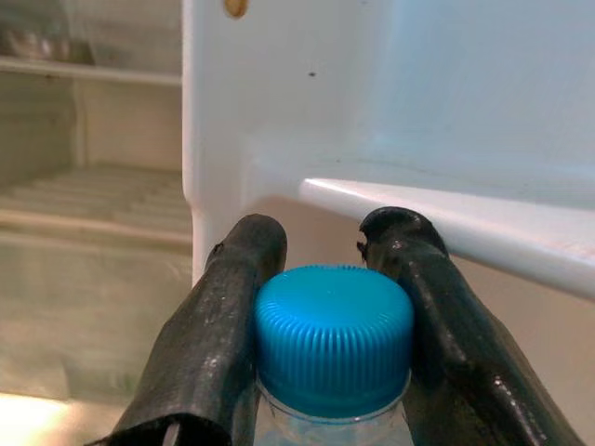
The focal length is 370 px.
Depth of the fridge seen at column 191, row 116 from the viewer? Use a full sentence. The fridge seen at column 191, row 116 has a depth from the camera of 10.8 cm.
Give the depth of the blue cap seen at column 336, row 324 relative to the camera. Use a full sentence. Along the camera's viewing axis, the blue cap seen at column 336, row 324 is 6.0 cm out.
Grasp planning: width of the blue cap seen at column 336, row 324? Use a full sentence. The blue cap seen at column 336, row 324 measures 2.6 cm across.
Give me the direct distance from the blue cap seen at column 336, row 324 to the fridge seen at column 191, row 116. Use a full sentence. The actual distance between the blue cap seen at column 336, row 324 and the fridge seen at column 191, row 116 is close to 7.6 cm.
